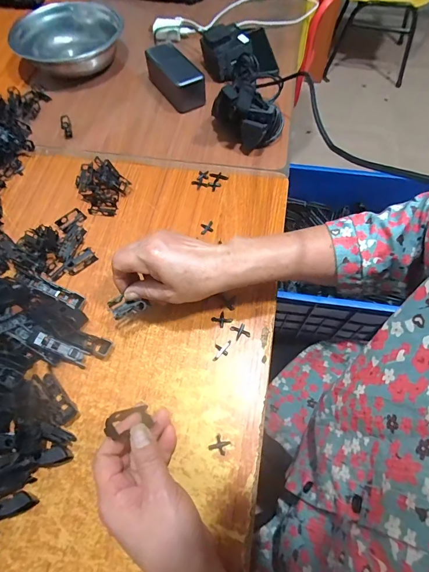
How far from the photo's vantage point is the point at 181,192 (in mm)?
489

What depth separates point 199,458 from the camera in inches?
12.98

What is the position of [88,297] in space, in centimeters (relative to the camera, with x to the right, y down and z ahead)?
(-15.9, 1.5, 41.6)

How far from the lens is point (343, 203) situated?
0.976m

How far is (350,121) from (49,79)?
4.513ft

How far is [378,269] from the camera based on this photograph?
0.335 metres

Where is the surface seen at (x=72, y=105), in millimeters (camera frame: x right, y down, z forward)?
(-260, -331, 603)

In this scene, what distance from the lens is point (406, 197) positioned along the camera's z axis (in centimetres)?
91.1

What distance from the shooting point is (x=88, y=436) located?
0.342m

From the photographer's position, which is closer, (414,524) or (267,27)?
(414,524)

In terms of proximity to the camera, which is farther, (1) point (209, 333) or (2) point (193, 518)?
(1) point (209, 333)

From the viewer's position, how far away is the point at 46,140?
21.82 inches

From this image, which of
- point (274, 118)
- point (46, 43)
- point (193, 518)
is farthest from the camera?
point (46, 43)

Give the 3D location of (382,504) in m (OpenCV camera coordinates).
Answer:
(0.111, 0.145, 0.218)

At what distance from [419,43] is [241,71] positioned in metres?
1.798

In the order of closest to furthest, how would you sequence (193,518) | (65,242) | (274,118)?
(193,518)
(65,242)
(274,118)

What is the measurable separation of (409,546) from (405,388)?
91 mm

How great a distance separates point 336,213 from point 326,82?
100.1 centimetres

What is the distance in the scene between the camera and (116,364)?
37.7cm

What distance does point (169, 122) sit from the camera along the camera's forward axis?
567mm

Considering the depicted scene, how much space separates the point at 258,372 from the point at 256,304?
0.082 m

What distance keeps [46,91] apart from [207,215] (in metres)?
0.430

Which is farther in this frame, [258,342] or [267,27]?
[267,27]
